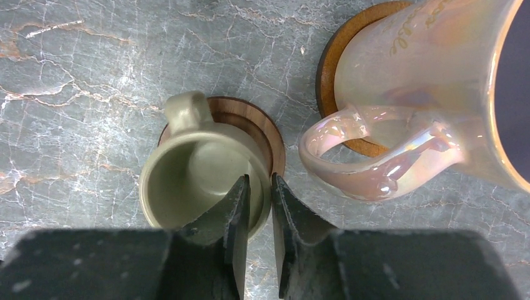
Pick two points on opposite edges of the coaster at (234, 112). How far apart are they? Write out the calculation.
Actual span ≈ 6.6 cm
Edge pixels: (218, 96), (285, 160)
Span in the image = √((285 − 218)² + (160 − 96)²) = 93 px
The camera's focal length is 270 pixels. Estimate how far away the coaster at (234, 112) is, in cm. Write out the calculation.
Depth = focal length × actual span ÷ span in the image = 270 × 6.6 ÷ 93 = 19.2 cm
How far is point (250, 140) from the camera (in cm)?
15.1
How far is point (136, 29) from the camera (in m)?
0.169
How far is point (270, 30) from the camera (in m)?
0.182
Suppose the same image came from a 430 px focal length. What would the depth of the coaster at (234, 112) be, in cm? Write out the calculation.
Depth = focal length × actual span ÷ span in the image = 430 × 6.6 ÷ 93 = 30.5 cm
